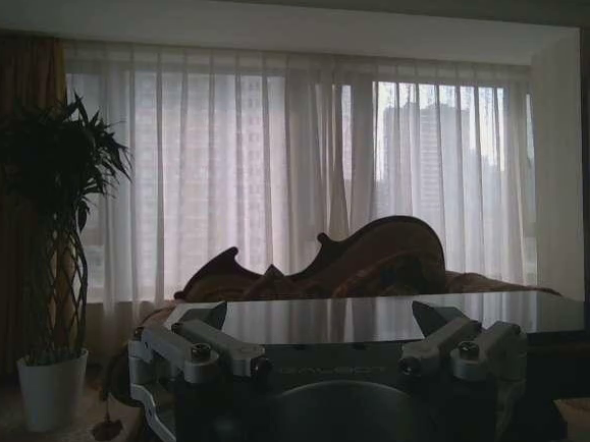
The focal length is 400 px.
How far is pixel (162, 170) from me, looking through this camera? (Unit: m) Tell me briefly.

I'd say 2.94 meters.

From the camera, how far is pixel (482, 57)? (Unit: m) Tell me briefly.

Roughly 3.00 meters from the viewpoint.

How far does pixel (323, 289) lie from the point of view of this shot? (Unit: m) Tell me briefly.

Estimated at 2.30 meters.

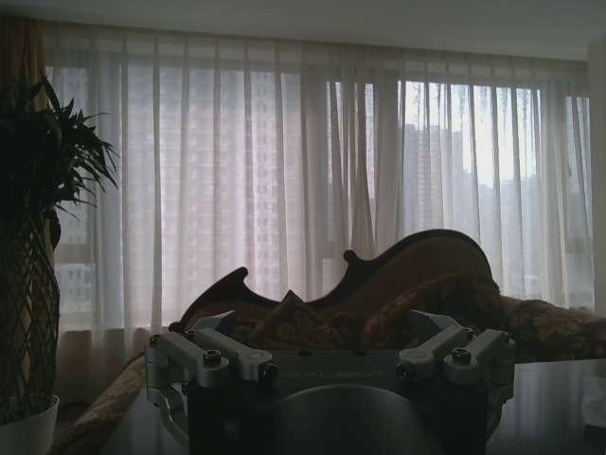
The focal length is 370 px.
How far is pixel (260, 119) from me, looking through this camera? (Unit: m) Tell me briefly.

I'd say 2.46 meters.

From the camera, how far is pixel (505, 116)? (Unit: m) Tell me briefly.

Roughly 2.76 meters from the viewpoint.

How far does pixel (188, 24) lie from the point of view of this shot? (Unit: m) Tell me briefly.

Estimated at 2.18 meters.

